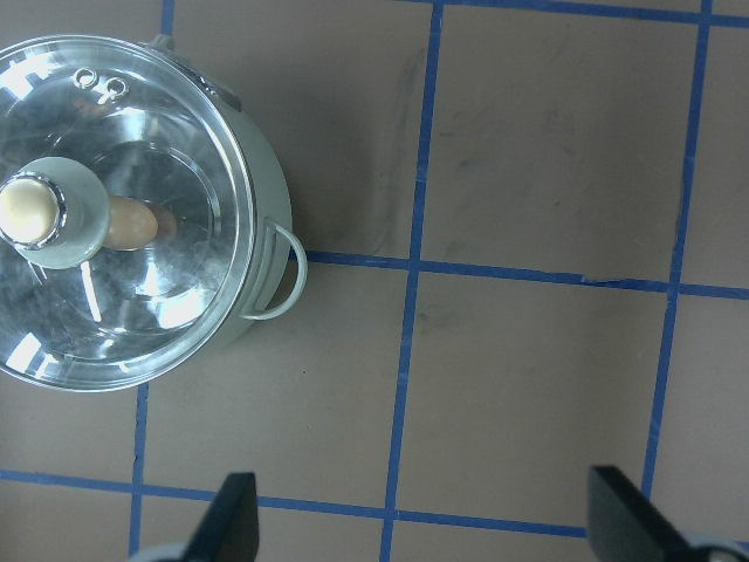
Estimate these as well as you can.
> What movement along the gripper's own three axes takes its tips to the beige knob at 29,210?
The fingertips need to go 20.8 centimetres to the left, 8.5 centimetres up and 15.2 centimetres forward.
> Operator question: how far should I jog the arm left/right and up/down to center on the lid at 129,223?
Needs 20.3 centimetres to the left and 7.9 centimetres up to point at the lid at 129,223.
> Forward distance along the approach axis, fingertips to the lid at 129,223?
About 26.3 centimetres, forward only.
